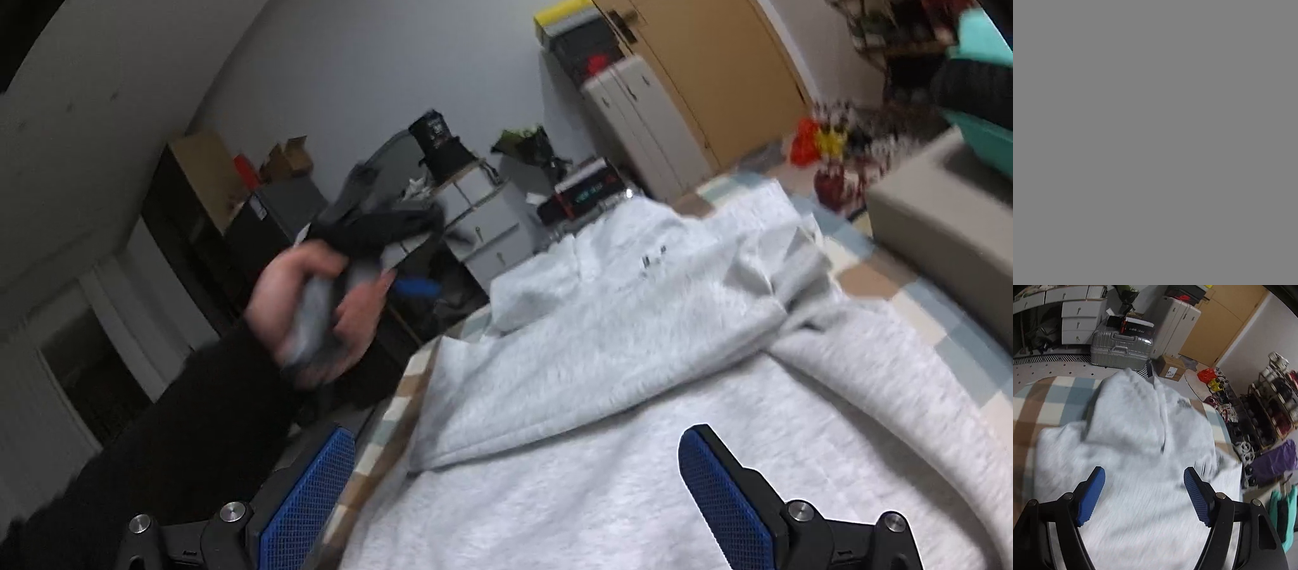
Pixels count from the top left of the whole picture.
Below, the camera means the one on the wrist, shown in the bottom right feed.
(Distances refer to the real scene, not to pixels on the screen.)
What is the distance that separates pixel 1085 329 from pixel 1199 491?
49.41 inches

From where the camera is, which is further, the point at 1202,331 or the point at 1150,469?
the point at 1202,331

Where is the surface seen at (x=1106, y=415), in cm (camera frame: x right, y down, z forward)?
(-7.4, -2.0, 19.9)

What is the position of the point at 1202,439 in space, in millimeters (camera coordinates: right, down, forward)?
(93, 23, 259)

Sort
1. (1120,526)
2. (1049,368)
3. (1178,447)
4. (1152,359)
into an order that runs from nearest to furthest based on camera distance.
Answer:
(1120,526) → (1178,447) → (1049,368) → (1152,359)

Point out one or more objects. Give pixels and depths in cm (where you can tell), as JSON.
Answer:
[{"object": "cluttered shelf rack", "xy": [1280, 399]}, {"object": "light grey hoodie", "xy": [1135, 438], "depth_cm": 21.3}, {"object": "purple cloth", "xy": [1275, 460]}, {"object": "cardboard box", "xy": [1171, 368], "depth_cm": 103.4}, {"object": "silver suitcase", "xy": [1120, 348], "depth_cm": 80.5}, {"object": "checked blanket", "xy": [1021, 421]}]

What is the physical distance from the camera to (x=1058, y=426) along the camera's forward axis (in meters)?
0.213

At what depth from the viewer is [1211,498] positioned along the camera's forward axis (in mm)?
72

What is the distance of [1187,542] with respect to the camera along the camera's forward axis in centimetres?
17.5

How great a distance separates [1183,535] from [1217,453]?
0.200 m

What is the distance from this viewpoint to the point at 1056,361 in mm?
776

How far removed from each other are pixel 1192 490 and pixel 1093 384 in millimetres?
312

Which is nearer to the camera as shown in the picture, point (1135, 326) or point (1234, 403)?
point (1135, 326)

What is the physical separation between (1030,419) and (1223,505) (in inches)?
12.90

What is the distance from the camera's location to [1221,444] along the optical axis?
0.362m

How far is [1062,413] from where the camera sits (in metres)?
0.229

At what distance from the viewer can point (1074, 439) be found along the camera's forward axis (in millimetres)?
190

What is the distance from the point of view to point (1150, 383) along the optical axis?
0.290 meters
